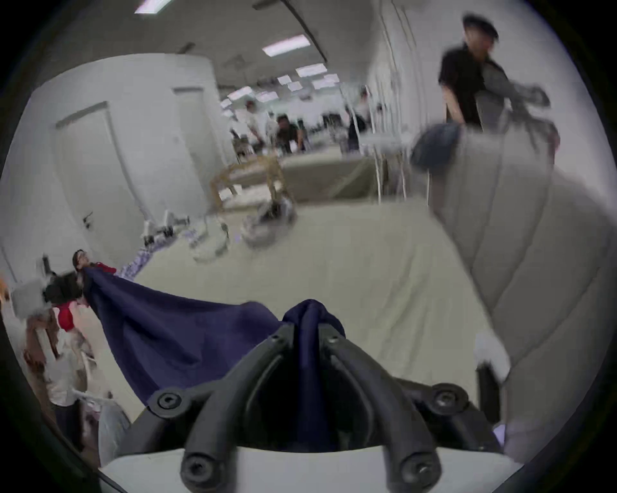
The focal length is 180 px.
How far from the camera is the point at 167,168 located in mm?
2007

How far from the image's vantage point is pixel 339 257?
0.63 m

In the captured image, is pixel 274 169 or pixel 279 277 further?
pixel 274 169

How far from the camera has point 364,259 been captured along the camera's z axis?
60.1cm

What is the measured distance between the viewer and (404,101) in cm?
223.4

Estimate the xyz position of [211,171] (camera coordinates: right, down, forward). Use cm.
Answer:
(-185.5, -145.5, 301.2)

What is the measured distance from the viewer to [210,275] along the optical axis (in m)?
0.66

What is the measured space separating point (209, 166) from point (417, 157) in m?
3.51

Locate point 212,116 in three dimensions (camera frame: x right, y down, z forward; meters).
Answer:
(-1.900, -2.590, 2.704)

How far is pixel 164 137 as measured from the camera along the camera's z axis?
181.0 cm

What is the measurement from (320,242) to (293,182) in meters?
1.42

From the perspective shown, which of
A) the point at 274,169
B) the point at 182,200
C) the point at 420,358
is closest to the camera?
the point at 420,358

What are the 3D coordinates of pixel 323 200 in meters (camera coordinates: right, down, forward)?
(0.170, -0.528, 2.002)

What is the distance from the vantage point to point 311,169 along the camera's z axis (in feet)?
5.97

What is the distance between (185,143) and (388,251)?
11.090 feet

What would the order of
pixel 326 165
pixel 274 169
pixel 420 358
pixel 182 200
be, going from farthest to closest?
pixel 182 200
pixel 326 165
pixel 274 169
pixel 420 358

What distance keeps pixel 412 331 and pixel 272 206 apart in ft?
2.49

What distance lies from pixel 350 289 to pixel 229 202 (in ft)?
4.67

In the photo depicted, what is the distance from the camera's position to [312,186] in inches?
76.02

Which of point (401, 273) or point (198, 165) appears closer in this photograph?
point (401, 273)

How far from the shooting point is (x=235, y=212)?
1.28 m

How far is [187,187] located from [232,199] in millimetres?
1583

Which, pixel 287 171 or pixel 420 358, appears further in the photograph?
pixel 287 171
